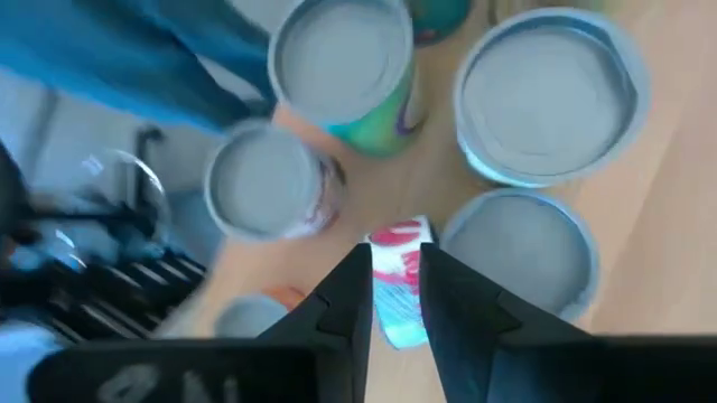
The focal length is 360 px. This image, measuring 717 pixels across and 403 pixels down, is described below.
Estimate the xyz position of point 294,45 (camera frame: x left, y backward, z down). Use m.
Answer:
(0.029, -0.162, -0.070)

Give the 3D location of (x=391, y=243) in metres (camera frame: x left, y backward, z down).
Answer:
(-0.015, -0.171, 0.020)

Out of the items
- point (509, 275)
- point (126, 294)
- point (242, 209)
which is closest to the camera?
point (509, 275)

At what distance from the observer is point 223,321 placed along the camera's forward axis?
0.23m

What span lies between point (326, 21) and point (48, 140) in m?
2.00

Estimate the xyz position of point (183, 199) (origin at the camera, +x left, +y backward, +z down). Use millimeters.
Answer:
(667, -1375, -4)

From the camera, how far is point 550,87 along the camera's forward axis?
0.14 meters

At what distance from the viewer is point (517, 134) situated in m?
0.14

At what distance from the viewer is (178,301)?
502 mm

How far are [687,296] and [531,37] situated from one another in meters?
0.20

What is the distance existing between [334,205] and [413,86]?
8.8cm

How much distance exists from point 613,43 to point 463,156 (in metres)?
0.10

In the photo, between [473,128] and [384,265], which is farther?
[384,265]

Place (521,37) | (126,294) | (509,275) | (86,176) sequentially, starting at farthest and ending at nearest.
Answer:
(86,176), (126,294), (509,275), (521,37)

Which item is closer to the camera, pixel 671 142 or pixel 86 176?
pixel 671 142

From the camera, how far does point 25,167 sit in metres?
1.63

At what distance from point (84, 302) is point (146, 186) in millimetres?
1038

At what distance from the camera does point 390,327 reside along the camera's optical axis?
0.17 meters

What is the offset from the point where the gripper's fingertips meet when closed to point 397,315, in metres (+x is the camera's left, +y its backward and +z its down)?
(-0.007, -0.055, 0.033)

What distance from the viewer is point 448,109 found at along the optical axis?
8.81 inches

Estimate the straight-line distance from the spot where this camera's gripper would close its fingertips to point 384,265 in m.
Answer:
0.06

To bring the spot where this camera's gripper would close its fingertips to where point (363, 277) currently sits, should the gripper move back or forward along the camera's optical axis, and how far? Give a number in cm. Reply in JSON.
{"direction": "back", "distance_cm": 2.3}

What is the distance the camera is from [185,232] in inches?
54.66

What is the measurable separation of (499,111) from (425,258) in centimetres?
7.4

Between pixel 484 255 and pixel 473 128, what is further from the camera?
pixel 484 255

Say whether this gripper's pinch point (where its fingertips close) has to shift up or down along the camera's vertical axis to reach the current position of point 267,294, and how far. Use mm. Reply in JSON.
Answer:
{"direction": "down", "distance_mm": 38}

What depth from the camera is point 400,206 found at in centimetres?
23.0
